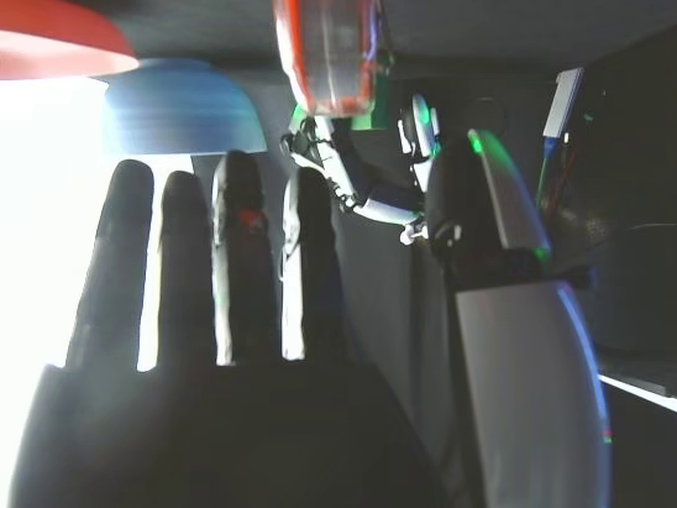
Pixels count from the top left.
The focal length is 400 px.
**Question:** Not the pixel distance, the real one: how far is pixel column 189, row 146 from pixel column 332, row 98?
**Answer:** 199 mm

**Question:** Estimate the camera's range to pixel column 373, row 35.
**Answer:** 124 mm

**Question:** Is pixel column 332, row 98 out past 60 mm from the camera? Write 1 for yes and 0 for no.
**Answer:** 1

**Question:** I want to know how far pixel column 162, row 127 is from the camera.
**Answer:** 304 mm

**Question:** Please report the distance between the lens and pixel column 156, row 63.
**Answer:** 317 mm

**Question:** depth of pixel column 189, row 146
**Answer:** 306 mm

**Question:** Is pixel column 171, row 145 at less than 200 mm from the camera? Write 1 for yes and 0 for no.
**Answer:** 0

